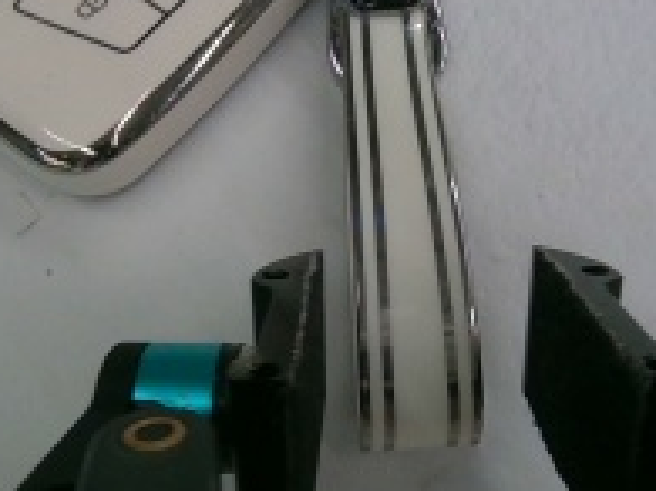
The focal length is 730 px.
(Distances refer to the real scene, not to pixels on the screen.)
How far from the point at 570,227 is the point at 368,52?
0.155 feet

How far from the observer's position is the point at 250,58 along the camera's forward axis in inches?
5.17

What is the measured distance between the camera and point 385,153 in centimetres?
10.1

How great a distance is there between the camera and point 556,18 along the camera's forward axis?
141 millimetres

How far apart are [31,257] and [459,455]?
8.0 centimetres

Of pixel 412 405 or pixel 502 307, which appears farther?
pixel 502 307

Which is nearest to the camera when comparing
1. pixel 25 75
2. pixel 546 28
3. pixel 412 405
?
pixel 412 405

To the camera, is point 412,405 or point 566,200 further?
point 566,200

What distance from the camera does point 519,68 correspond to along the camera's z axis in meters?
0.138

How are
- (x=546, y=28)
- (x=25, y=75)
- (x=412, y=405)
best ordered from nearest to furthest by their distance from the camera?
1. (x=412, y=405)
2. (x=25, y=75)
3. (x=546, y=28)

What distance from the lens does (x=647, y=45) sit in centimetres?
13.9

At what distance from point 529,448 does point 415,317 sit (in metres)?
0.041

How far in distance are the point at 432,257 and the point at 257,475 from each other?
3.8 centimetres

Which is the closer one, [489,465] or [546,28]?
[489,465]

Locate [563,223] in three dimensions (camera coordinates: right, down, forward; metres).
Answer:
(0.042, -0.004, 0.128)

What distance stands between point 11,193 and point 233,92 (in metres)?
0.043

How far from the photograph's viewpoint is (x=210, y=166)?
132 millimetres

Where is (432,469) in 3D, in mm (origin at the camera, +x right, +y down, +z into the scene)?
(17, 36, 115)

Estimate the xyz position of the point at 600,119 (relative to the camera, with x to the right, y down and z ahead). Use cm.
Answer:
(5.0, -2.3, 13.4)

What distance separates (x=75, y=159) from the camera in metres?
0.117

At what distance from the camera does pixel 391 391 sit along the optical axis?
3.84 inches

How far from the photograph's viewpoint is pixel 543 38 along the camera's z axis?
5.51 inches
